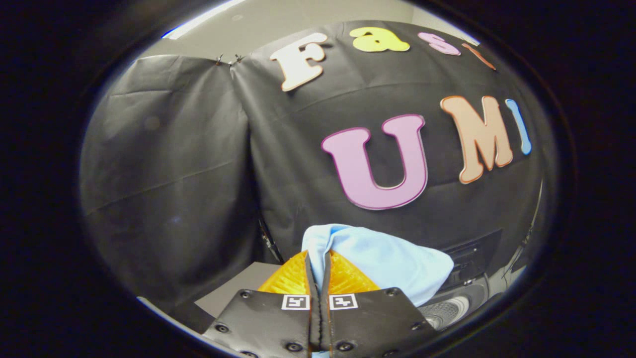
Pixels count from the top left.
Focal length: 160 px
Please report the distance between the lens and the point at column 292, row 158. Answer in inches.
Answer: 21.8
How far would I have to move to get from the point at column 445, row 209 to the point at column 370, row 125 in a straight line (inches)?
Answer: 15.2
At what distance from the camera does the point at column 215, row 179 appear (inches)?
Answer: 17.4
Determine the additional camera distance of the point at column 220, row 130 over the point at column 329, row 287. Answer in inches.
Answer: 16.1
